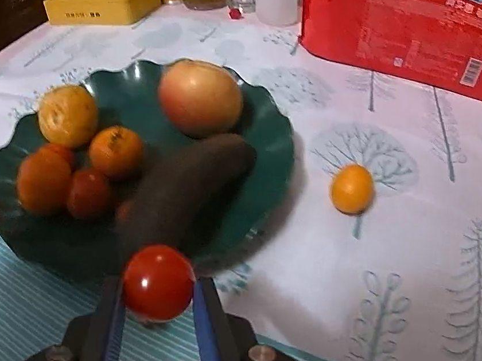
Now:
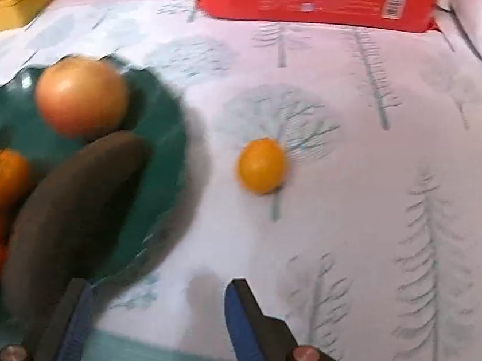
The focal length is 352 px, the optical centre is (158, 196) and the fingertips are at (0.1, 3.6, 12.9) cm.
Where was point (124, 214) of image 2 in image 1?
[227, 207]
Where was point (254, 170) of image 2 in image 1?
[346, 191]
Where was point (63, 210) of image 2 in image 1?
[187, 188]
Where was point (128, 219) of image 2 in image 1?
[230, 211]
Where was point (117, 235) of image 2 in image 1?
[220, 224]
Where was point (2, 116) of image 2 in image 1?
[111, 98]
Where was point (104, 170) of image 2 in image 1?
[223, 162]
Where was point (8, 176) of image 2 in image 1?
[124, 150]
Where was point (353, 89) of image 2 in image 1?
[428, 141]
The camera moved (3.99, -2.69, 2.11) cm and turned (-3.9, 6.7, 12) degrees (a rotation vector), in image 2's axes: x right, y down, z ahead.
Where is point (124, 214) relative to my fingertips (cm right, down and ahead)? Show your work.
In image 1: (227, 207)
Lens distortion: small
Corrected for the turn = (227, 207) rotated by (3.9, -6.7, -12) degrees = (184, 173)
Disparity in x = 184 - 124 = 60 px
Pixels from centre = 184 - 158 = 26 px
Depth = (focal length * move right - pixels from centre * move ahead) / disparity = (352 * 3.99 - 26 * 2.11) / 60 = (1404.48 - 54.86) / 60 = 1349.62 / 60 = 22.5 cm
Right of the camera = (x - centre x) * depth / focal length = (124 - 158) * 22.5 / 352 = -2.2 cm
Down from the camera = (y - centre y) * depth / focal length = (214 - 196) * 22.5 / 352 = 1.2 cm
From the fingertips = (right, down, depth) - fingertips = (-2.2, 1.2, 22.5) - (0.1, 3.6, 12.9) = (-2.3, -2.4, 9.6) cm
Would closing now pinch that exact spot? no
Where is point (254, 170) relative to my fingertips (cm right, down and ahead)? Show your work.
In image 1: (346, 191)
Lens distortion: too large to triangulate
Depth by eye ≈ 20.2 cm
Right of the camera ≈ 5.7 cm
Down from the camera ≈ -1.5 cm
From the fingertips = (right, down, depth) - fingertips = (5.7, -1.5, 20.2) - (0.1, 3.6, 12.9) = (5.6, -5.1, 7.3) cm
Would closing now pinch that exact spot? no
